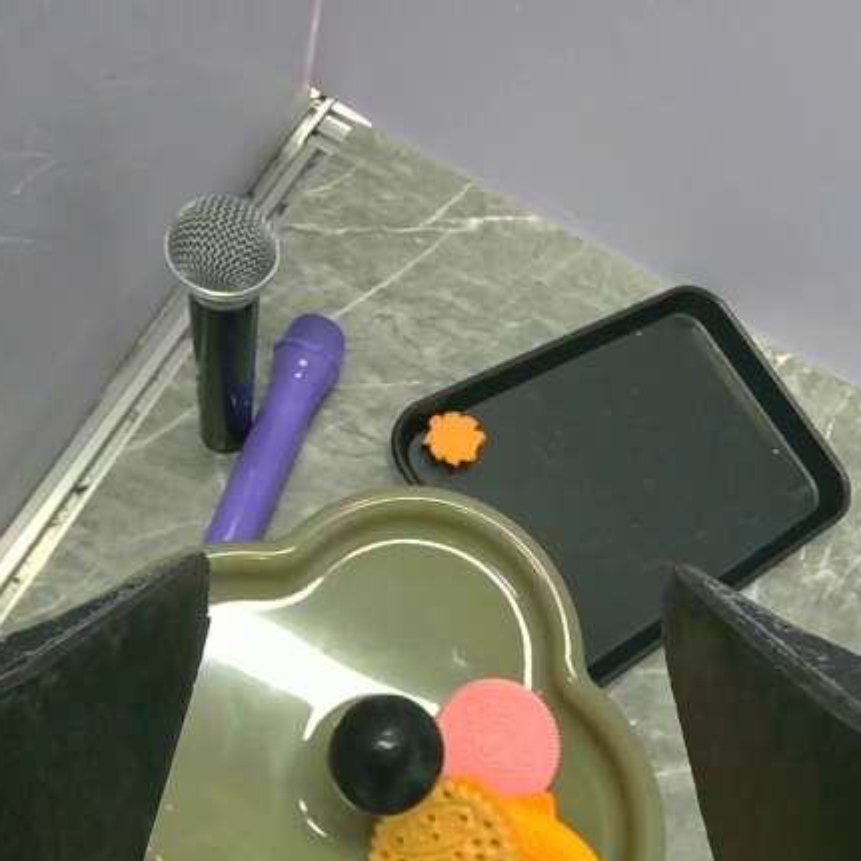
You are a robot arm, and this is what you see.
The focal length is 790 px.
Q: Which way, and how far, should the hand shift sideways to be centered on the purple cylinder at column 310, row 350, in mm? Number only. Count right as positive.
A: -106
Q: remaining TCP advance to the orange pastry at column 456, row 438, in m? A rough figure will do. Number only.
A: 0.32
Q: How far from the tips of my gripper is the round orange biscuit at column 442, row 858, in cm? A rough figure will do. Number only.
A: 13
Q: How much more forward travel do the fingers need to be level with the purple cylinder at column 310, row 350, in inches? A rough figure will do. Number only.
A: 13
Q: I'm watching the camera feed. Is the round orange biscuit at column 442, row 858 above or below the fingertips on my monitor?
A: below
